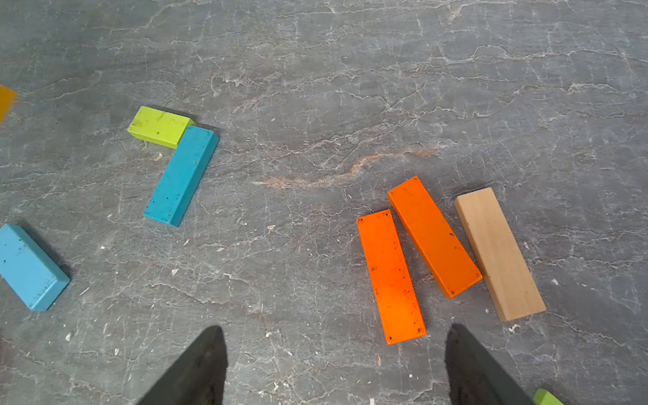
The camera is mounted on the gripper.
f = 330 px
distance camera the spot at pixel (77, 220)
about 331 mm
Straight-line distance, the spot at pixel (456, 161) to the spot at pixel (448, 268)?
about 94 mm
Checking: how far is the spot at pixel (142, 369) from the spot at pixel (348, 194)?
about 208 mm
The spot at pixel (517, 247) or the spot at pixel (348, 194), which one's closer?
the spot at pixel (517, 247)
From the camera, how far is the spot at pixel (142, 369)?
about 277 mm
